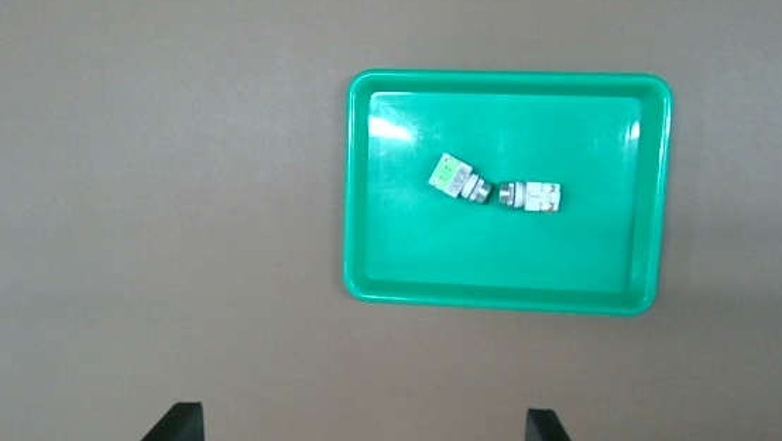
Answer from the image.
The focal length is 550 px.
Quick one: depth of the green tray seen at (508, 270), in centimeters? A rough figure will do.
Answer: The green tray seen at (508, 270) sits about 61 cm away.
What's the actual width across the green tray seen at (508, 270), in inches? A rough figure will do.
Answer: Approximately 13 in.
